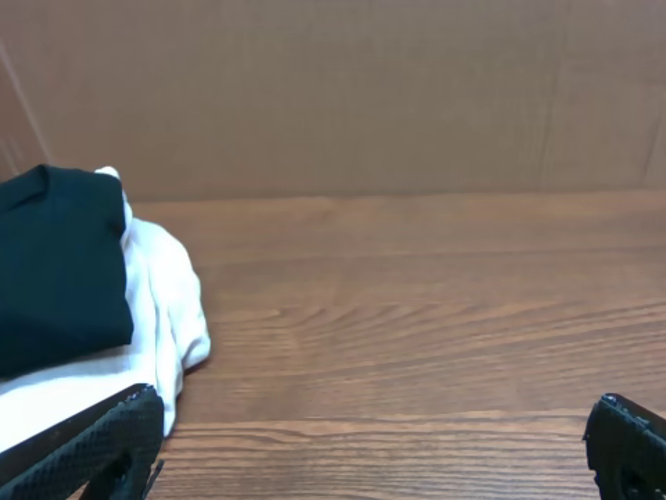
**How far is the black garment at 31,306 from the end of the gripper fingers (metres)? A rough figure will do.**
0.25

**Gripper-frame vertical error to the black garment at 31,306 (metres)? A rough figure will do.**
0.06 down

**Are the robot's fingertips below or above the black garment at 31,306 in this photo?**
below

